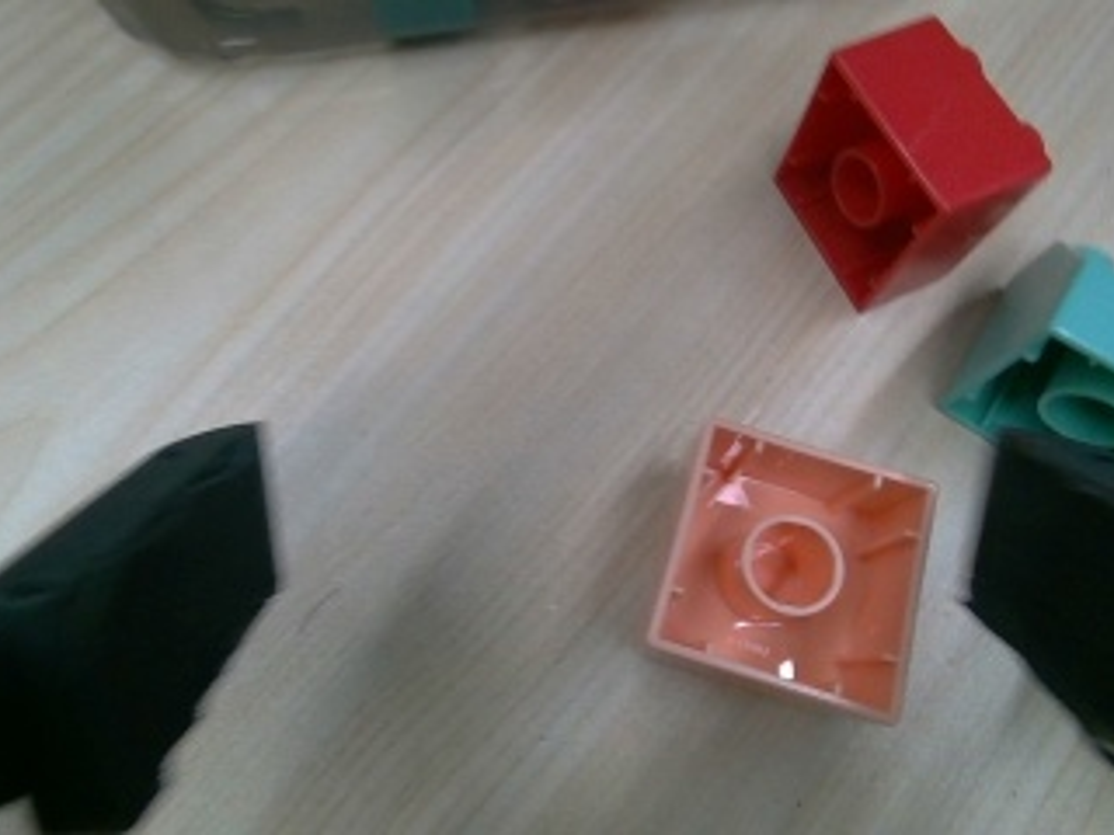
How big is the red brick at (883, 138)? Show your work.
True size ≈ 3.7 cm
Edge pixels: (826, 67), (969, 247)
Size in the image = √((969 − 826)² + (247 − 67)²) = 230 px
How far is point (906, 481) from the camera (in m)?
0.10
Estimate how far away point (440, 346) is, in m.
0.13
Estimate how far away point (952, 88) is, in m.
0.11
